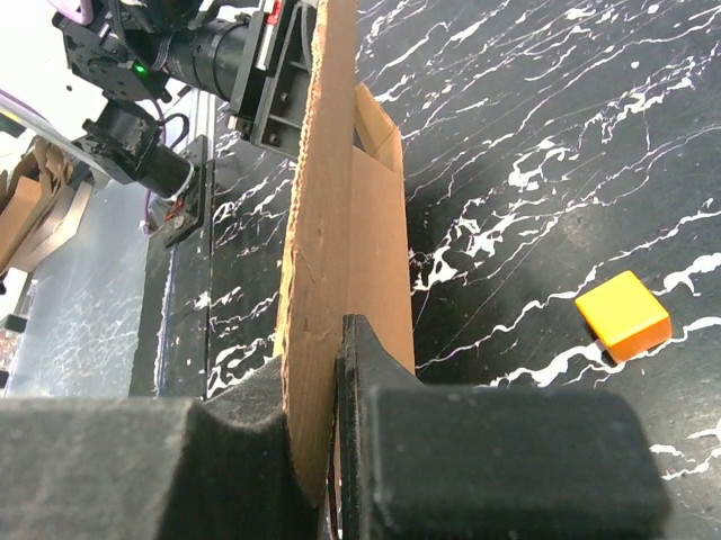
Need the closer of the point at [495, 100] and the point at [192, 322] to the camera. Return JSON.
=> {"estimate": "point at [495, 100]"}
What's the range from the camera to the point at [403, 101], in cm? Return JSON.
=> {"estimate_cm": 41.7}
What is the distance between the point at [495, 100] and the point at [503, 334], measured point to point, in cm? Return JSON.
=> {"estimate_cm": 19.5}
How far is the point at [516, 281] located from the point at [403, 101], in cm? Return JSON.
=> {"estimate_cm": 22.9}
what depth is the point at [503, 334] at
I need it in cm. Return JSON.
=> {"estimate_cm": 26.1}
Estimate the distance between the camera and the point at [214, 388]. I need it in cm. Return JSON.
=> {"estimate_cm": 39.3}
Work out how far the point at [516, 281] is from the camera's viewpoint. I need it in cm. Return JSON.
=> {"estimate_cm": 27.1}
